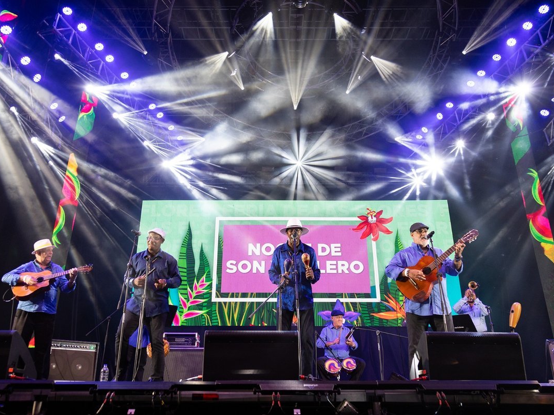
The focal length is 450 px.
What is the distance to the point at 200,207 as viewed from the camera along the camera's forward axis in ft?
37.1

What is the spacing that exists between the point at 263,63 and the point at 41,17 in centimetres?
426

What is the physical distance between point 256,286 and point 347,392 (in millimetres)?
7278

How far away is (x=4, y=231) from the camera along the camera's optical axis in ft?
27.4

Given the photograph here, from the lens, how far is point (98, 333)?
35.1ft

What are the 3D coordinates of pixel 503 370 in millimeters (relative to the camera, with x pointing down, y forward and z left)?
(1350, 3734, -1877)

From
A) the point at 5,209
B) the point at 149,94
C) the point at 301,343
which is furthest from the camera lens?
the point at 149,94

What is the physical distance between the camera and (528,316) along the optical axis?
10155 millimetres

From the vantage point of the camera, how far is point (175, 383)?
323cm

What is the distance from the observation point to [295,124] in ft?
36.9

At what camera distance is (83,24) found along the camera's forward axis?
854 centimetres

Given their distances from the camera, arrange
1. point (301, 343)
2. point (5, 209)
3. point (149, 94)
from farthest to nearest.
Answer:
point (149, 94) > point (5, 209) > point (301, 343)

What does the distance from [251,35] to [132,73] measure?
9.47ft

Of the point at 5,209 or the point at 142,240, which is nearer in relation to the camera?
the point at 5,209

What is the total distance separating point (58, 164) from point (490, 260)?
33.8ft

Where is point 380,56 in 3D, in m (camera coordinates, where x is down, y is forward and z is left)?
(-3.23, 9.65, -2.20)

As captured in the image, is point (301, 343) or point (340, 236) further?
point (340, 236)

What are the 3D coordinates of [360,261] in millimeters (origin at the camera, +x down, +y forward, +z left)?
(1268, 10687, -1962)

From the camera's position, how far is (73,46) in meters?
8.89

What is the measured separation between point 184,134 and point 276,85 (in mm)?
2876

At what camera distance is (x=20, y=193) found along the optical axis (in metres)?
8.78

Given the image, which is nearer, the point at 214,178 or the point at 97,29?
the point at 97,29

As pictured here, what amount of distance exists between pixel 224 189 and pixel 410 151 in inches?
197
